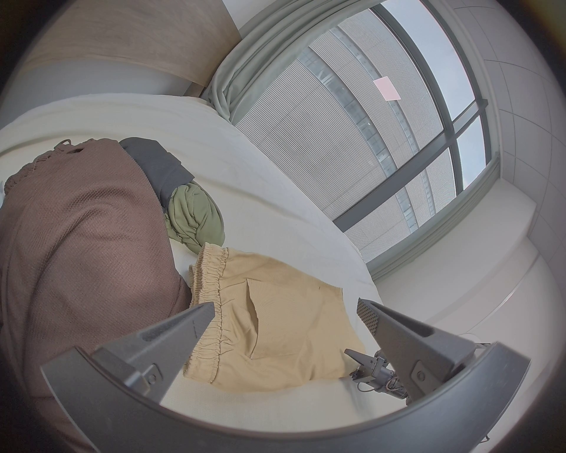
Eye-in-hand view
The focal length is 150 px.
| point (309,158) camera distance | 1178 mm |
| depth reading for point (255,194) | 490 mm |
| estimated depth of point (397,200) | 1330 mm |
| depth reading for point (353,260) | 1048 mm |
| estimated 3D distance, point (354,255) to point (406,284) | 1146 mm |
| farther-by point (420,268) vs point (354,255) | 310 mm |
